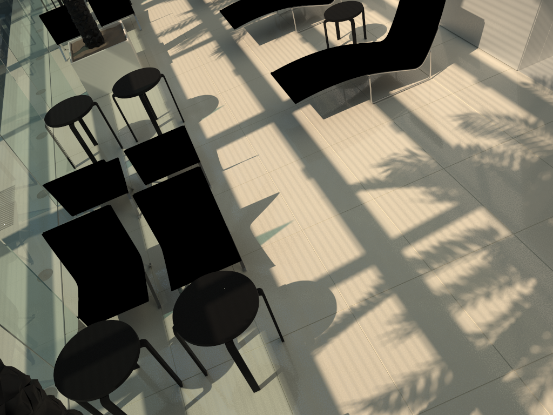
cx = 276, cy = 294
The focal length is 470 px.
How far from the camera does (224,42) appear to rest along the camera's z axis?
8155 millimetres

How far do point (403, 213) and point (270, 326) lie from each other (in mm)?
1780

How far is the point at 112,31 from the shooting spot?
319 inches

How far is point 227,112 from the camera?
22.1 feet

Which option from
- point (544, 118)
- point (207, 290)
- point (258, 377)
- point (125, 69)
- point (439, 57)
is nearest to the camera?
point (207, 290)

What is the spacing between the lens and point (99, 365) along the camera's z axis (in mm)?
3476

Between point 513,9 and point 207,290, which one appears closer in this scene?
point 207,290

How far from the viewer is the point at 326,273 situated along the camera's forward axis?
450 centimetres

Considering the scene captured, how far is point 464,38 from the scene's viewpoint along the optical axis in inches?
252

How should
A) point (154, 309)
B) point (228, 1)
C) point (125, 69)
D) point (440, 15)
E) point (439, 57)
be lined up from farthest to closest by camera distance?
point (228, 1) > point (125, 69) > point (439, 57) > point (440, 15) > point (154, 309)

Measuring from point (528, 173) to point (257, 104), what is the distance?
373cm

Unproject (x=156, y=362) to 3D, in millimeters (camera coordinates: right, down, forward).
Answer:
(-1106, 623, 4334)

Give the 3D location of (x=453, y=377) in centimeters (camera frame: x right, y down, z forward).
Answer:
(135, 63, 358)

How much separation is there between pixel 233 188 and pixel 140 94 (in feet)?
6.10

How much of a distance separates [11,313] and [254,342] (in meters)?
1.98

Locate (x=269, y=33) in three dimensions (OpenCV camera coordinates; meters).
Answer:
(-0.12, -4.41, 7.95)

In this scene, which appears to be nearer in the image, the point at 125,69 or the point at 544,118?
the point at 544,118

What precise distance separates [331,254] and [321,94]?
2951 millimetres

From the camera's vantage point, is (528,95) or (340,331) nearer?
(340,331)

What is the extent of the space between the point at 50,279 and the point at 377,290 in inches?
135

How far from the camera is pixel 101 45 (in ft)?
25.6

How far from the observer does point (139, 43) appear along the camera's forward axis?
29.6ft

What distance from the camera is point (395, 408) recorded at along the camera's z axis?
11.6 ft
